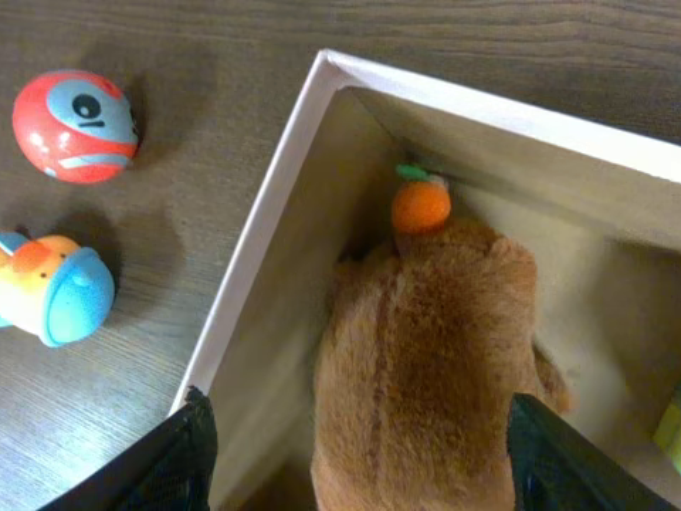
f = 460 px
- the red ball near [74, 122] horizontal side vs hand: left
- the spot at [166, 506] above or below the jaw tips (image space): below
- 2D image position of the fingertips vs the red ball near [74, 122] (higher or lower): lower
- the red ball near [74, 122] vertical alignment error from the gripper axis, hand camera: up 3.6 cm
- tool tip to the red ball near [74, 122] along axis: 16.4 cm
